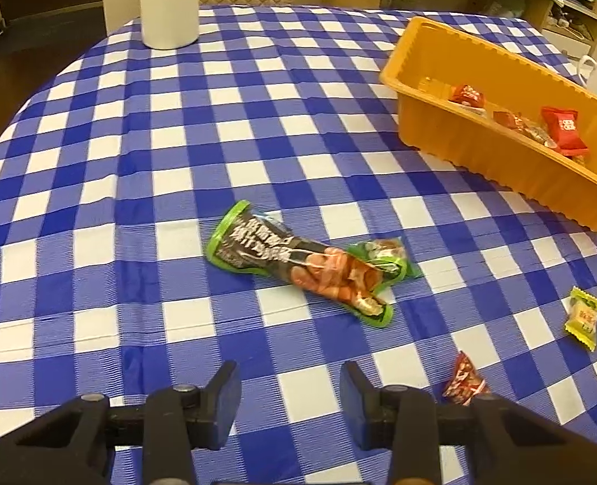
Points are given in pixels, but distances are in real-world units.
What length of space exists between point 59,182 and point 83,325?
133mm

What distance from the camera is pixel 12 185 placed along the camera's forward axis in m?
0.276

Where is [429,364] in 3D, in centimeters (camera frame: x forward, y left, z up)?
(22.9, -7.7, -7.1)

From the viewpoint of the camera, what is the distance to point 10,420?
17.2 cm

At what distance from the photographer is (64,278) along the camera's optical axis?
8.85 inches

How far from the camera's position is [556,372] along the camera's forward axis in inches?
9.21

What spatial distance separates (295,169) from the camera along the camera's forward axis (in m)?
0.315

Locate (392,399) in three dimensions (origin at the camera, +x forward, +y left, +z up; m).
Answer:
(0.095, -0.023, -0.038)

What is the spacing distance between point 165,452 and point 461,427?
64mm

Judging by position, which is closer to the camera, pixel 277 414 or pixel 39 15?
pixel 277 414

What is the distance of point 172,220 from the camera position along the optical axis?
26.5 centimetres

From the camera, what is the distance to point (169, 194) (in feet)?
0.919

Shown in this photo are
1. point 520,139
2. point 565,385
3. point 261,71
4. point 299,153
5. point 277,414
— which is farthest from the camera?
point 261,71

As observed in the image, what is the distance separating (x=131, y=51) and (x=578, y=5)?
1422 mm

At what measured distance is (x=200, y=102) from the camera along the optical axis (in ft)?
1.188

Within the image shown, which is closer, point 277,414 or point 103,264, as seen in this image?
point 277,414

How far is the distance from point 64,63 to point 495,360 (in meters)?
2.311
